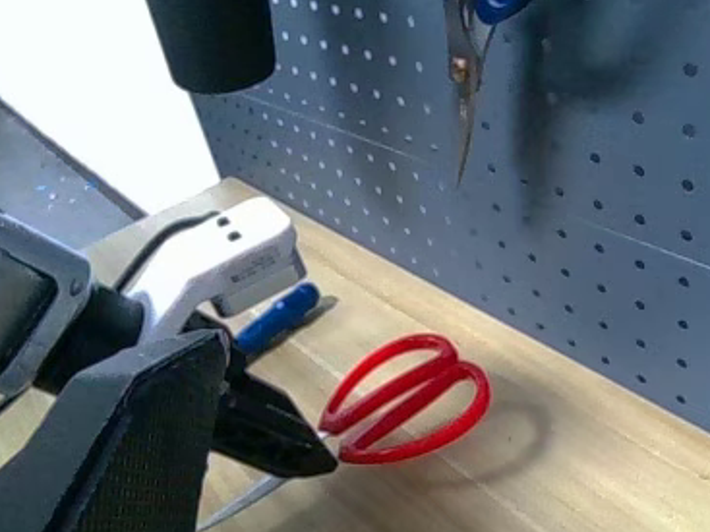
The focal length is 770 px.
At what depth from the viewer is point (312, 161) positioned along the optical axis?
1.934 ft

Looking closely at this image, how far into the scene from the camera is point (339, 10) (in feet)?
1.469

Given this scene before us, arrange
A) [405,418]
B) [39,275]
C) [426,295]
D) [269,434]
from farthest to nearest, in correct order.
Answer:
[426,295] > [405,418] > [269,434] > [39,275]

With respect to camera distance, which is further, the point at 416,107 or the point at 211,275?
the point at 416,107

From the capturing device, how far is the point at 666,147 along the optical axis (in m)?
0.299

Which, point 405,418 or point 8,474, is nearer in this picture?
point 8,474

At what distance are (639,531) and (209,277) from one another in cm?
22.5

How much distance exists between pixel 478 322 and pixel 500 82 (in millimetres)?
175

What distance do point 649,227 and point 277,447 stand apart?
198 millimetres

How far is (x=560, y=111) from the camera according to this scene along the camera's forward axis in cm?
33.9

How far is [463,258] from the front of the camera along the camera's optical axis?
0.475 meters

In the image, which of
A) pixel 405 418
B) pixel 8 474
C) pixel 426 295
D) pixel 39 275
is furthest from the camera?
pixel 426 295

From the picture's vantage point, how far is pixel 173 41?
17.36 inches

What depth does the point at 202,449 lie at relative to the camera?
95mm

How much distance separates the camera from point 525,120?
36.2 cm

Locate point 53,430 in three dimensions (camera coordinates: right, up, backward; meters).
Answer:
(-0.029, -0.016, -0.075)

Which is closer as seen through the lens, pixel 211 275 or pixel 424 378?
pixel 211 275

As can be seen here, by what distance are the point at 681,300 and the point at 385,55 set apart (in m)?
0.210

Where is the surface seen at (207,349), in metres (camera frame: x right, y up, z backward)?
(-0.019, -0.011, -0.099)

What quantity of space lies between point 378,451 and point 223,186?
42.1 centimetres

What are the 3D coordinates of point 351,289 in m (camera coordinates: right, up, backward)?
(-0.002, -0.017, -0.554)

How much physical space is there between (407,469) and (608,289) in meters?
0.142

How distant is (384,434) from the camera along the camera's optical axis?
0.413m
